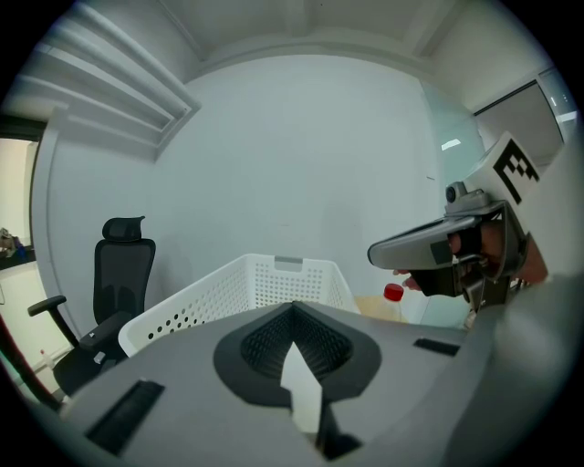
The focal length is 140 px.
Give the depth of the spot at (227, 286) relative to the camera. It's about 0.287 meters away.
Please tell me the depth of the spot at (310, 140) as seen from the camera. About 0.774 meters from the camera.
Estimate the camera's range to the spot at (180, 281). Somewhere near 0.948 meters.
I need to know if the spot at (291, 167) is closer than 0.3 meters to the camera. nope
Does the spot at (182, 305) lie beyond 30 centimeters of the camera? nope
